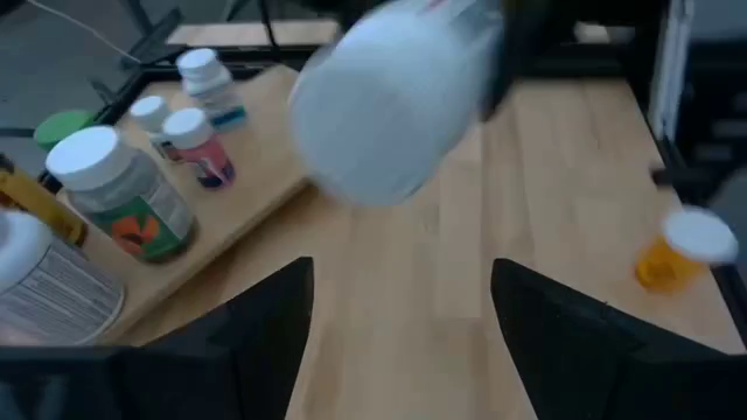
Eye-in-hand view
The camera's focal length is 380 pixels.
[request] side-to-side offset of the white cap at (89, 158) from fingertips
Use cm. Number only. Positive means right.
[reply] -20.5
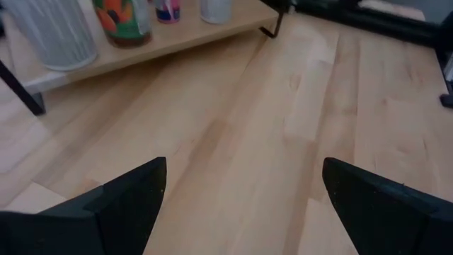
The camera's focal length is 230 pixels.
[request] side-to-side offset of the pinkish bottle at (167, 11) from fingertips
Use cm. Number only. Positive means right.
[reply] -10.3
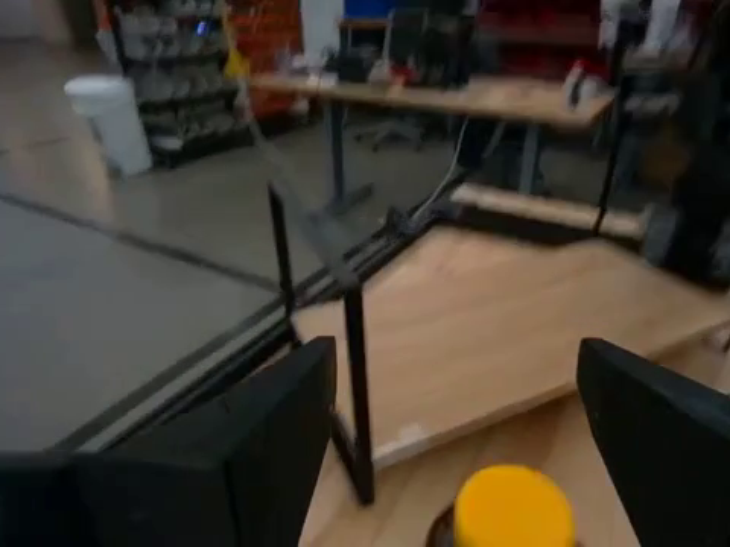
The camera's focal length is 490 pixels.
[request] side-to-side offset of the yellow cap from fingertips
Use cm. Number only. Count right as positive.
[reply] 0.9
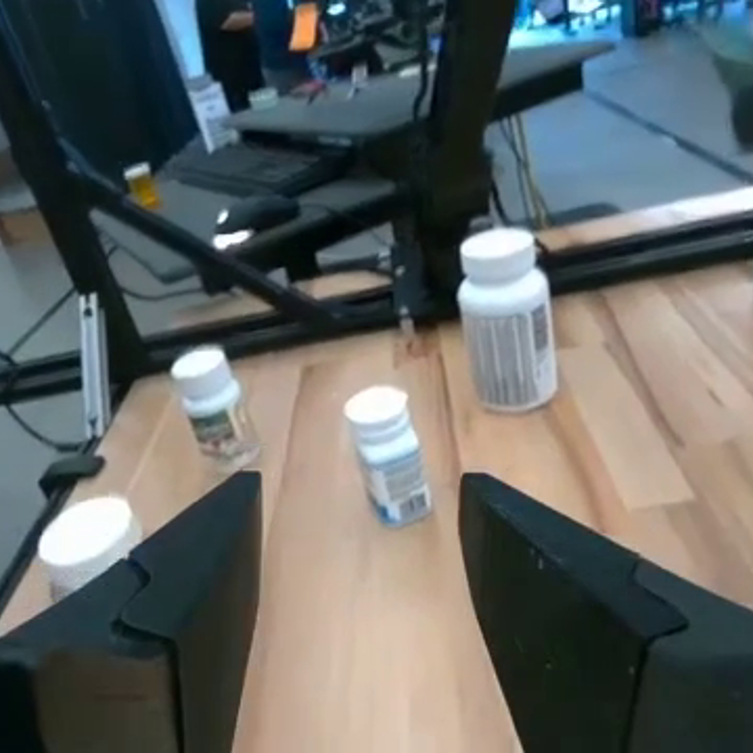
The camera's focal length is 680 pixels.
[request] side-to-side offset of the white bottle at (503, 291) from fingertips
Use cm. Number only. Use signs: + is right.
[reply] 12.8
